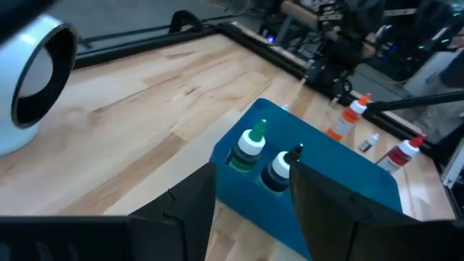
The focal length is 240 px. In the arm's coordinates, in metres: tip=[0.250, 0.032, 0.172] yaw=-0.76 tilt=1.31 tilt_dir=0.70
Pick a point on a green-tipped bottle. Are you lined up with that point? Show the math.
Green-tipped bottle: at (245, 151)
Where the gripper would land if lowered straight down: below the picture
Offset right in the picture ≈ 0.036 m
Offset up in the picture ≈ 0.117 m
Picture right, in the arm's axes = (cos(yaw), sin(yaw)) = (cos(-0.76), sin(-0.76)) = (0.725, -0.689)
Picture up, in the arm's axes = (-sin(yaw), cos(yaw)) = (0.689, 0.725)
Move = offset right · picture right + offset up · picture up = 0.036 · (0.725, -0.689) + 0.117 · (0.689, 0.725) = (0.107, 0.060) m
Target = tip + move = (0.250, 0.032) + (0.107, 0.060) = (0.357, 0.092) m
Distance to move = √(0.107² + 0.060²) = 0.123 m
Lined up (within 0.02 m)? 0.123 ≥ 0.02, so no
